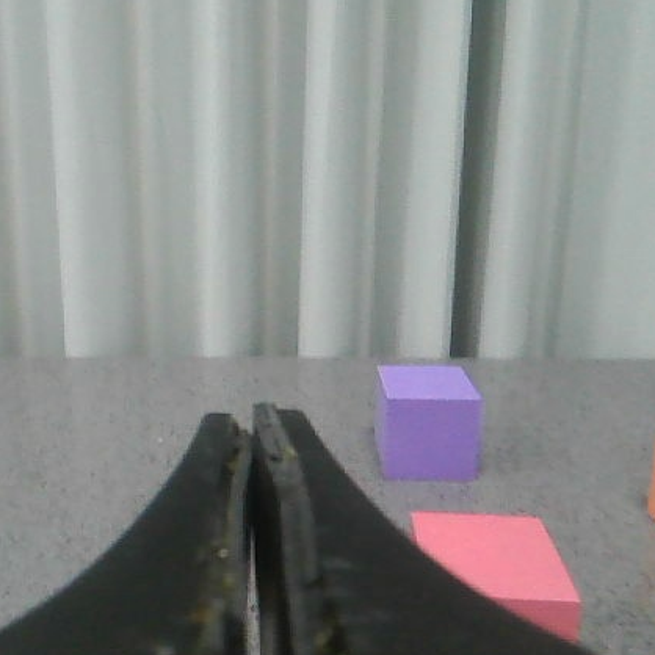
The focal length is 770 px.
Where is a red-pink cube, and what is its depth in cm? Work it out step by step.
Location: (503, 557)
Endpoints: (438, 512), (579, 598)
Size in the image = √((579 - 438)² + (598 - 512)²) = 165 px
Actual size ≈ 7.1 cm
Distance from the camera = focal length × actual size / size in the image = 770 × 7.1 / 165 = 33.1 cm
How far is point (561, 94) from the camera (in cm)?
69.6
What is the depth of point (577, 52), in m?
0.690
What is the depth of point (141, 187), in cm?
73.4
